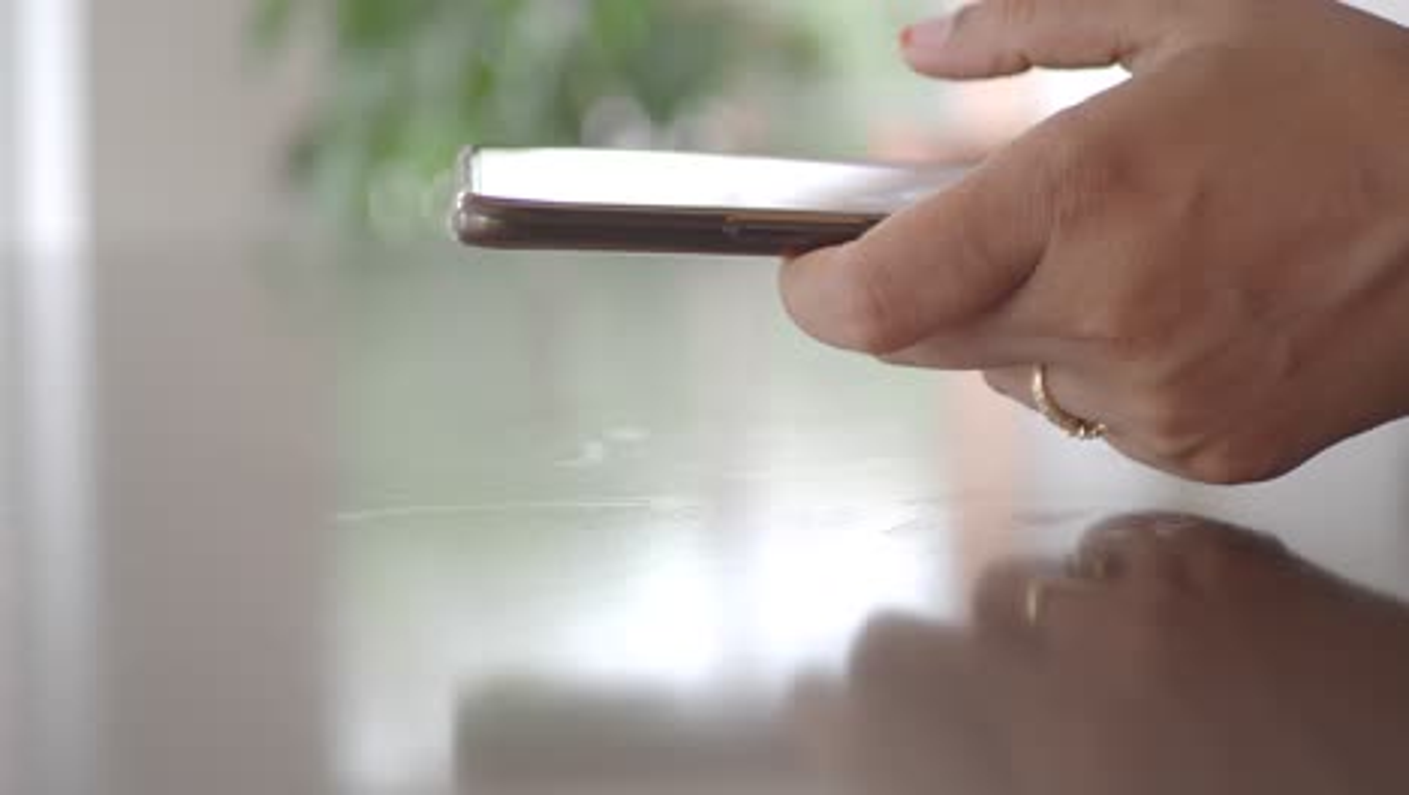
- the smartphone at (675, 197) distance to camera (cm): 65.3
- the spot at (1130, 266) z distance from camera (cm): 63.3
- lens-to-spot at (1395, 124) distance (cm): 65.2
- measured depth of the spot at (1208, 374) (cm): 65.2
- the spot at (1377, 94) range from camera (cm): 65.2
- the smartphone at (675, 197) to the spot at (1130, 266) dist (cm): 9.1
